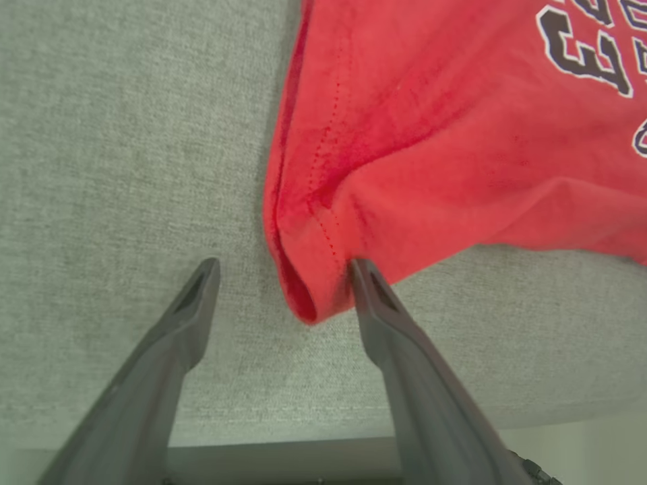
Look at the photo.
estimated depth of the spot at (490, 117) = 5.3 in
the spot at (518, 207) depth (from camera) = 5.4 in
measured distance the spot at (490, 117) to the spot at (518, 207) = 1.4 in
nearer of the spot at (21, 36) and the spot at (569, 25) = the spot at (21, 36)
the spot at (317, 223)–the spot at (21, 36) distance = 3.8 in
